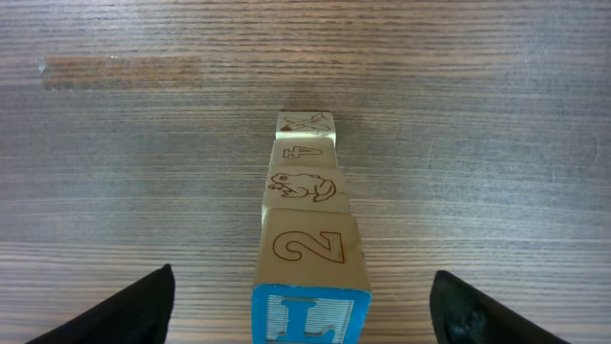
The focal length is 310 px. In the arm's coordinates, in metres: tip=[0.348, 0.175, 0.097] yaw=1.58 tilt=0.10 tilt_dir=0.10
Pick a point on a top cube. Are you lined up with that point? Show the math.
Top cube: at (302, 124)
Spot straight below the gripper: (301, 285)
Gap right in the picture ≈ 0.000 m
Gap up in the picture ≈ 0.018 m
Picture right, in the arm's axes = (cos(yaw), sin(yaw)) = (cos(1.58), sin(1.58)) = (-0.009, 1.000)
Picture up, in the arm's axes = (-sin(yaw), cos(yaw)) = (-1.000, -0.009)
Move = gap right * picture right + gap up * picture up = 0.000 * (-0.009, 1.000) + 0.018 * (-1.000, -0.009) = (-0.018, 0.000) m
Goal = tip + move = (0.348, 0.175) + (-0.018, 0.000) = (0.330, 0.175) m
Distance to move = sqrt((-0.018)^2 + 0.000^2) = 0.018 m
Lined up (within 0.02 m)? 0.018 < 0.02, so yes
